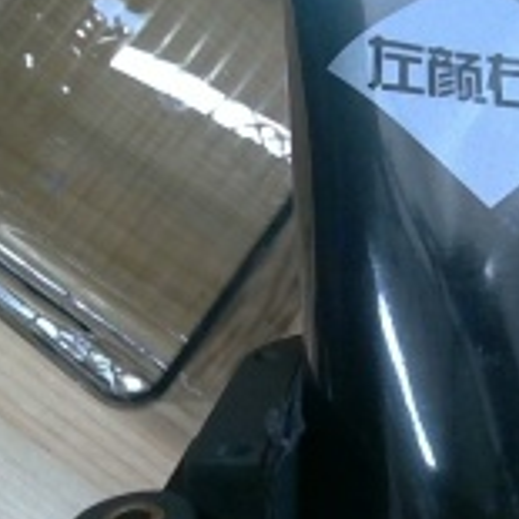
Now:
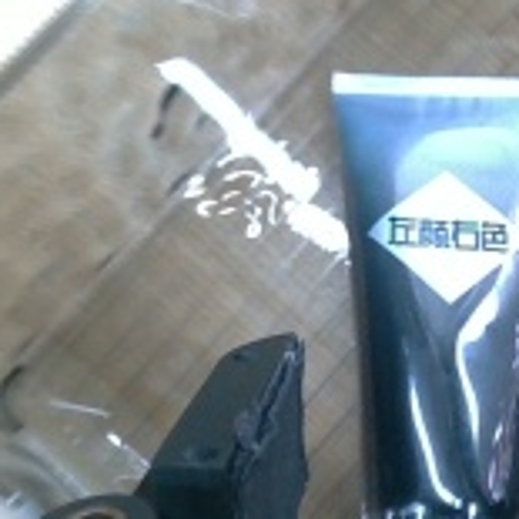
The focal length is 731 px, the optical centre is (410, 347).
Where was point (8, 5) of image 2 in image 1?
out of view
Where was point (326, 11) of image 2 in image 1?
out of view
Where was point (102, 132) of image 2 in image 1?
out of view
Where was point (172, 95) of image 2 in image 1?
out of view
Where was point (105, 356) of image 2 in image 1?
out of view
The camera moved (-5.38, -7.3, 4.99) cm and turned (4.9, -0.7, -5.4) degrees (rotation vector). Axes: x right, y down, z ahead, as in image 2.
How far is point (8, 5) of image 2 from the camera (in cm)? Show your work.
Match in image 1: out of view, so can't triangulate
Depth ≈ 22.5 cm
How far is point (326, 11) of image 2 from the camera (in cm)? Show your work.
Match in image 1: out of view, so can't triangulate
Depth ≈ 21.4 cm
